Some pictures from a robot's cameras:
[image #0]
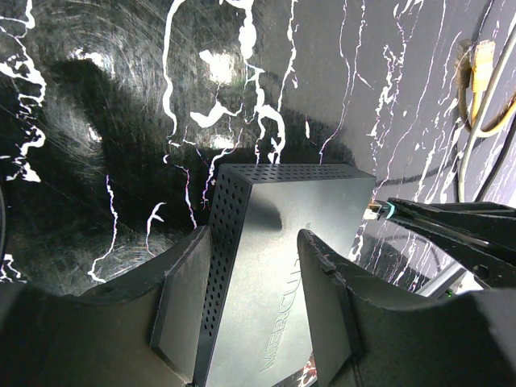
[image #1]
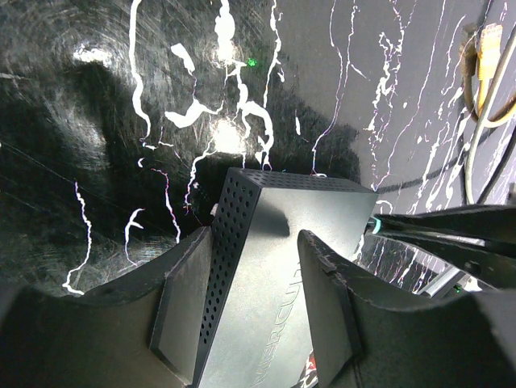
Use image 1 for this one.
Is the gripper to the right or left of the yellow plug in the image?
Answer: left
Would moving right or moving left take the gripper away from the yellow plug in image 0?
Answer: left
